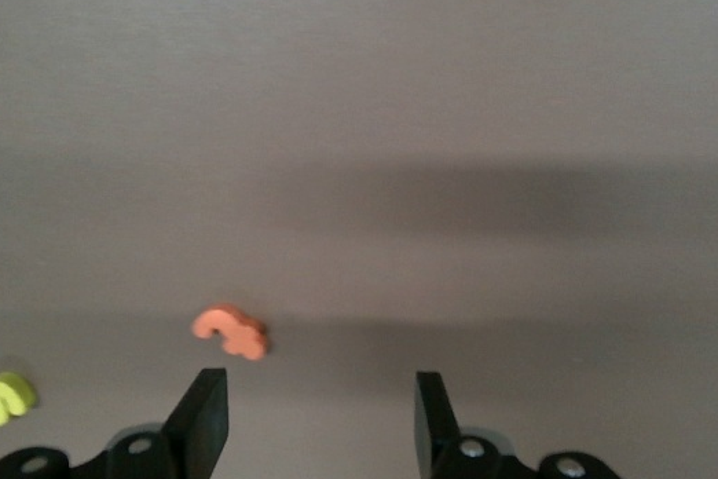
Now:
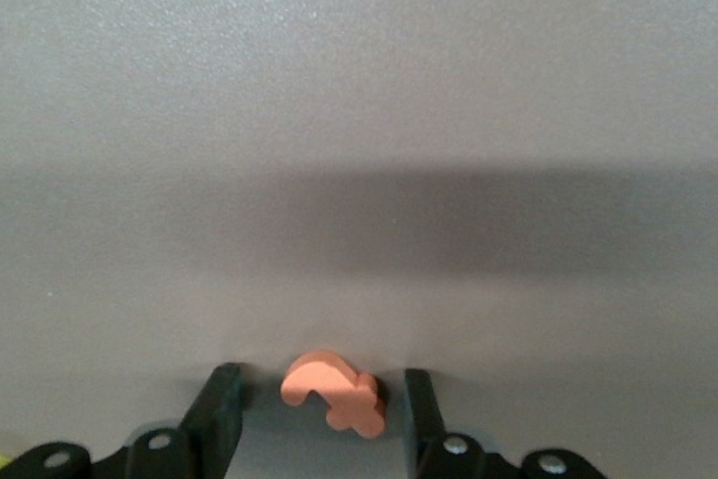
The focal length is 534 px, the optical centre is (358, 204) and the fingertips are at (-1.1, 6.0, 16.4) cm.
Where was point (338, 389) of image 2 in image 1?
[231, 328]
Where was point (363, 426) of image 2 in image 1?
[247, 351]
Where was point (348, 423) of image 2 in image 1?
[237, 349]
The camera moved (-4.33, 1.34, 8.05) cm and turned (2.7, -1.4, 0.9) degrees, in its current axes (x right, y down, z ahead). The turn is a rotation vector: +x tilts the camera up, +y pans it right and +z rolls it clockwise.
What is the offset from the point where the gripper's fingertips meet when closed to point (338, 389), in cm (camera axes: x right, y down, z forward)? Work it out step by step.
In image 1: (231, 328)
Lens distortion: small
Without the rotation = (231, 328) rotated by (-2.7, 1.4, -0.9) degrees = (245, 356)
Shift in x = 245 - 338 = -93 px
Pixels from centre = 245 - 358 = -113 px
Depth = (focal length * move right - pixels from centre * move ahead) / shift = (534 * (-4.33) - (-113) * 8.05) / (-93) = (-2312.22 - (-909.65)) / (-93) = -1402.57 / (-93) = 15.1 cm
Right of the camera = (x - centre x) * depth / focal length = (338 - 358) * 15.1 / 534 = -0.6 cm
Down from the camera = (y - centre y) * depth / focal length = (389 - 204) * 15.1 / 534 = 5.2 cm
From the fingertips = (right, down, depth) - fingertips = (-0.6, 5.2, 15.1) - (-1.1, 6.0, 16.4) = (0.5, -0.8, -1.3) cm
Would closing now pinch that exact spot? yes
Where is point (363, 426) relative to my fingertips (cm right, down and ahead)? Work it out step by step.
In image 1: (247, 351)
Lens distortion: small
Without the rotation = (247, 351) rotated by (-2.7, 1.4, -0.9) degrees = (262, 379)
Shift in x = 262 - 363 = -101 px
Pixels from centre = 262 - 358 = -96 px
Depth = (focal length * move right - pixels from centre * move ahead) / shift = (534 * (-4.33) - (-96) * 8.05) / (-101) = (-2312.22 - (-772.8)) / (-101) = -1539.42 / (-101) = 15.2 cm
Right of the camera = (x - centre x) * depth / focal length = (363 - 358) * 15.2 / 534 = 0.1 cm
Down from the camera = (y - centre y) * depth / focal length = (426 - 204) * 15.2 / 534 = 6.3 cm
From the fingertips = (right, down, depth) - fingertips = (0.1, 6.3, 15.2) - (-1.1, 6.0, 16.4) = (1.2, 0.3, -1.2) cm
Would closing now pinch that exact spot? yes
